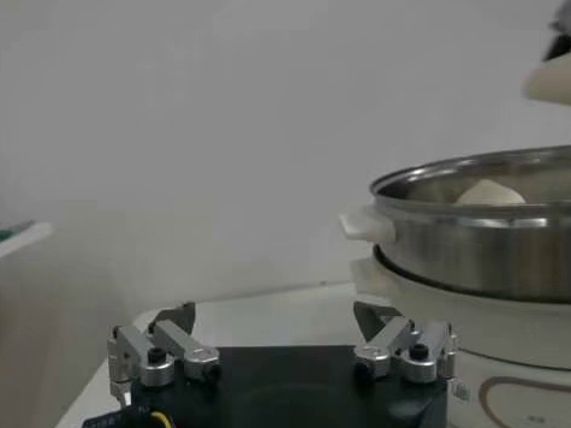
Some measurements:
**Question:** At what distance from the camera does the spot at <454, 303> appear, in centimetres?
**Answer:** Roughly 33.8 cm.

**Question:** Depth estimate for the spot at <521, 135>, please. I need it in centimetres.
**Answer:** The camera is 69.3 cm from the spot at <521, 135>.

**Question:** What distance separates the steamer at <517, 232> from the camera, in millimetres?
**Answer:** It's roughly 293 mm from the lens.

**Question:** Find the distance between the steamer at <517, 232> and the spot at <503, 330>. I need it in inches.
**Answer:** Roughly 3.2 in in a straight line.

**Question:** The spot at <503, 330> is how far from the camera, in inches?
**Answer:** Its depth is about 12.5 in.

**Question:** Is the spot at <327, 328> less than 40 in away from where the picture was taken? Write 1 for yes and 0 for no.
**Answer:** 1

